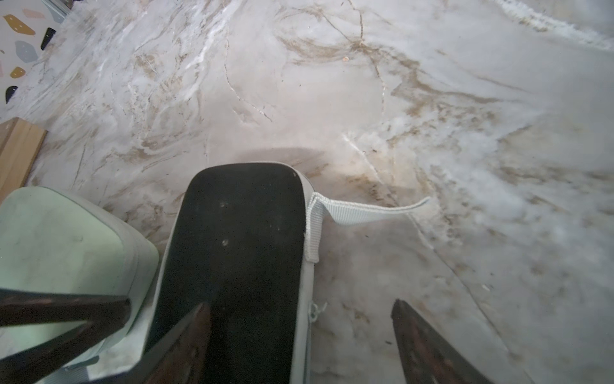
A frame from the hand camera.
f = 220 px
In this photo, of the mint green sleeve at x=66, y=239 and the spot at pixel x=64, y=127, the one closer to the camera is the mint green sleeve at x=66, y=239.
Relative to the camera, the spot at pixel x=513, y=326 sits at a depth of 96 millimeters.
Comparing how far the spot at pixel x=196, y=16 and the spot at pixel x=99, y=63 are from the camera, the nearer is the spot at pixel x=196, y=16.
